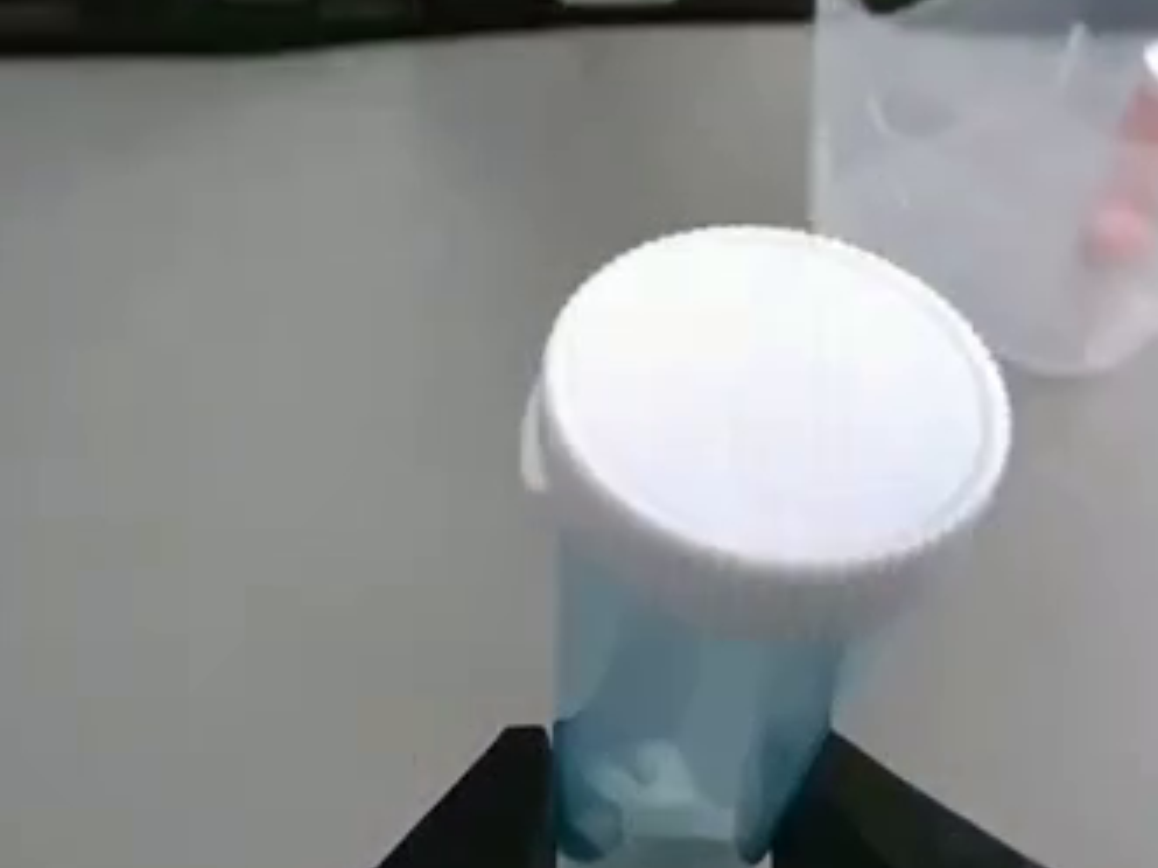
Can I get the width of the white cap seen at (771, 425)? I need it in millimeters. roughly 23mm
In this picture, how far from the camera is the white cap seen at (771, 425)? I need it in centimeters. Around 5.7cm.
